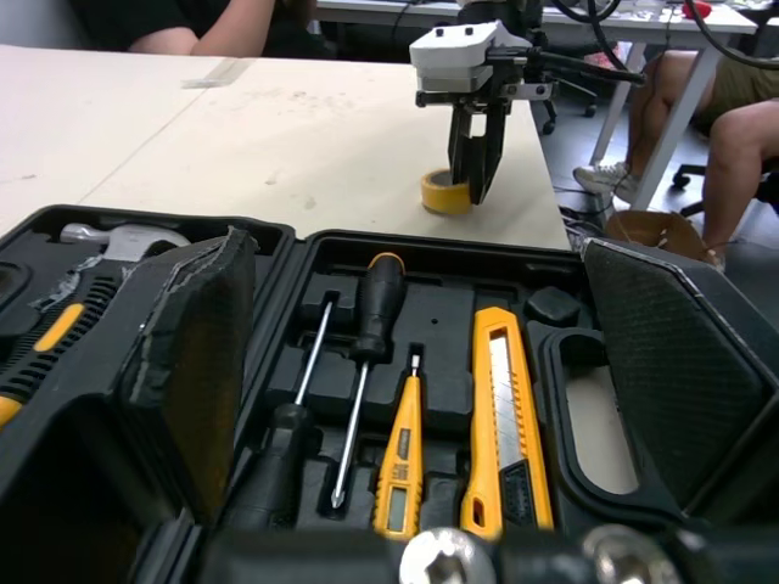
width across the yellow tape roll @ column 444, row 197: 1.5 in.
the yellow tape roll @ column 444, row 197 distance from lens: 15.2 in.
